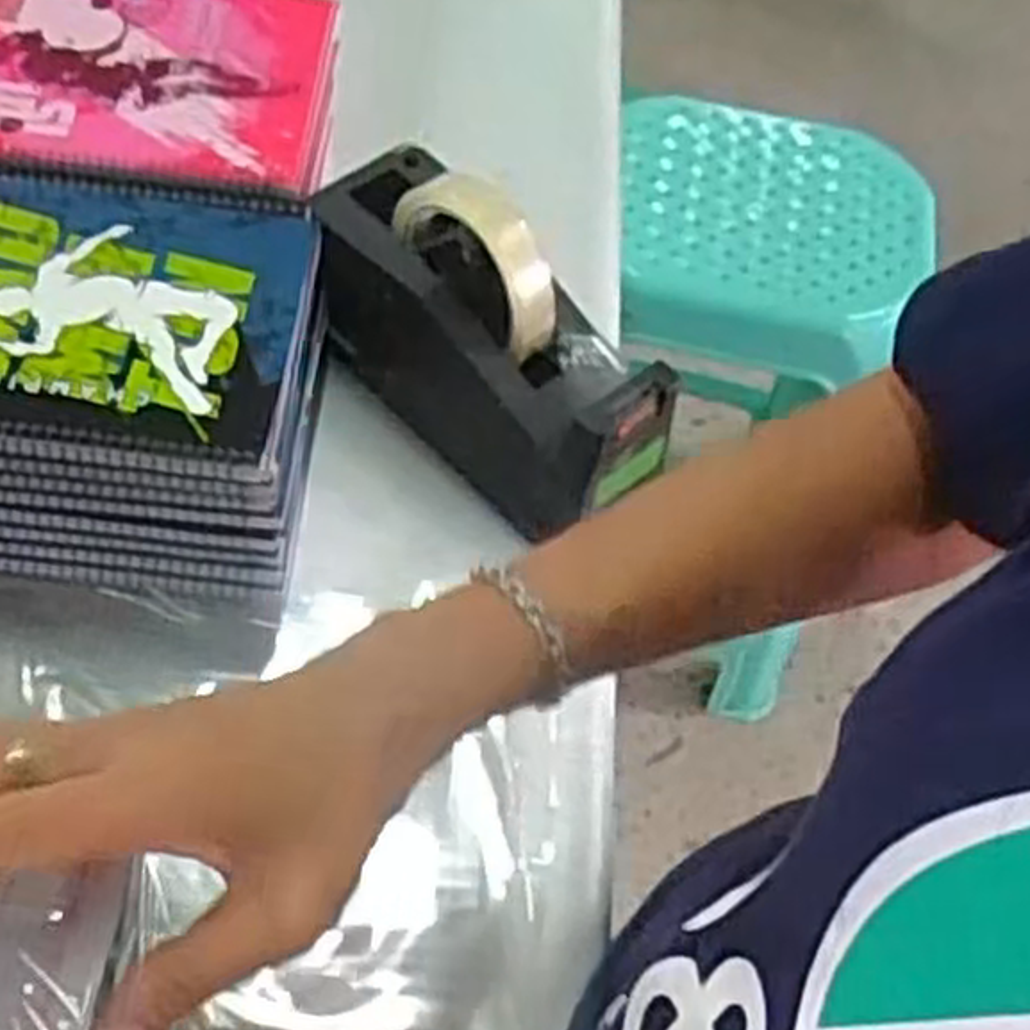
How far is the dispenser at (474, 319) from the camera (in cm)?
61.9
